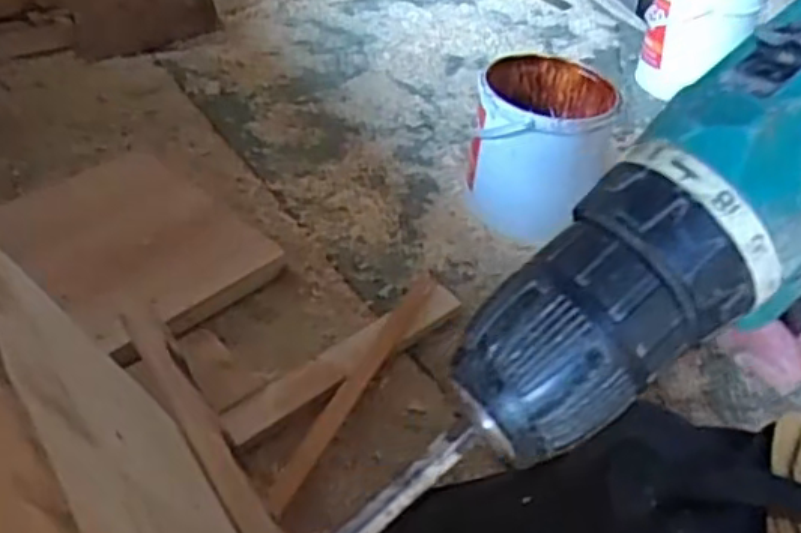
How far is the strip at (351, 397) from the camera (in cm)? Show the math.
Endpoints: (429, 276), (269, 509)
Physical size ≈ 29.4 cm
Apparent size = √((429 − 269)² + (509 − 276)²) = 283 px
Focal length ≈ 870 px
Depth = focal length × physical size / apparent size = 870 × 29.4 / 283 = 90.4 cm
